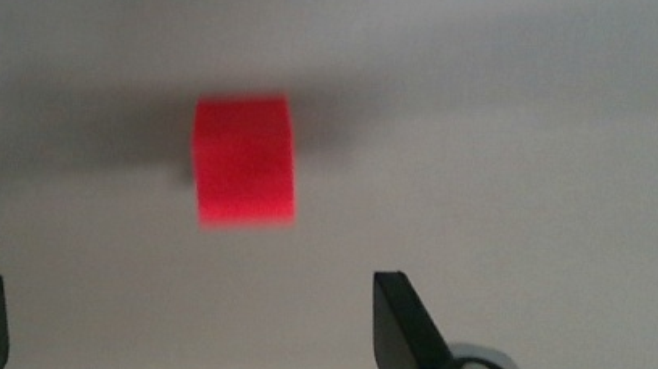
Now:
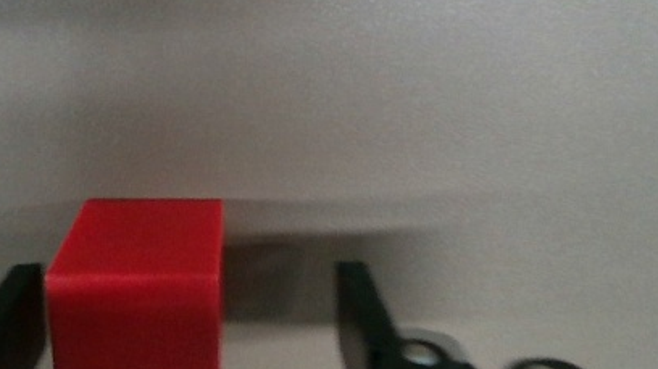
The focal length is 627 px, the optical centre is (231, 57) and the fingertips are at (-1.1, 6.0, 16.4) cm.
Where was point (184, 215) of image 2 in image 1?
[265, 117]
